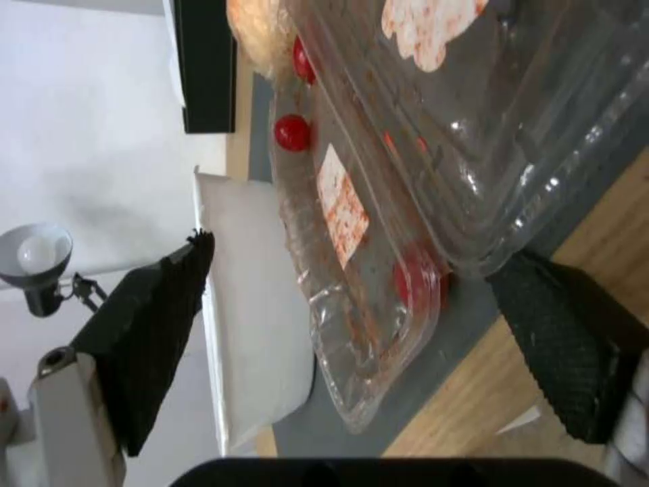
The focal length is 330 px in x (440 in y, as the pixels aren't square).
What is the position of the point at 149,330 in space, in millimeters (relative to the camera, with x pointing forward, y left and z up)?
(85, 46, -17)

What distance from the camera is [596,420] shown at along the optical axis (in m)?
0.074

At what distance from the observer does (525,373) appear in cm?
12.2

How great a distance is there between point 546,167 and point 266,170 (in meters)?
0.388

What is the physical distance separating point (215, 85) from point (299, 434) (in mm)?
517

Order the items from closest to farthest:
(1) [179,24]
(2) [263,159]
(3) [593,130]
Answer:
(3) [593,130] → (2) [263,159] → (1) [179,24]

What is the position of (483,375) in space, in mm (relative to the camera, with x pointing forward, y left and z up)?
(140, -67, -42)

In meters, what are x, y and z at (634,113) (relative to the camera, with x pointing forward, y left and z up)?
(0.087, -0.082, 0.026)

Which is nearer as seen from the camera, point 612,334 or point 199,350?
point 612,334

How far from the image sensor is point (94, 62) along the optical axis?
2.120 feet

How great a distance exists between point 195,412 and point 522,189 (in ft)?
4.095

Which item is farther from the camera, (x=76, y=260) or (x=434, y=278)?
(x=76, y=260)

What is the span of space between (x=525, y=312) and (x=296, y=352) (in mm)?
224

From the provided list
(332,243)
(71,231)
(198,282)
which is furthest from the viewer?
(71,231)

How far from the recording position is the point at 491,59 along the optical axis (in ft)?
0.377

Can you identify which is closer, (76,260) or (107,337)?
(107,337)

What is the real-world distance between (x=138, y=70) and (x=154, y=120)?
0.296 feet

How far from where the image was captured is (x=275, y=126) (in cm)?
28.1

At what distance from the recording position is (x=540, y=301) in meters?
0.092

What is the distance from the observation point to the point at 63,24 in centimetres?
59.6

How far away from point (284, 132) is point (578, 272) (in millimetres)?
221

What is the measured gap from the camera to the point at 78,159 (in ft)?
2.430

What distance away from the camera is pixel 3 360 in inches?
36.70
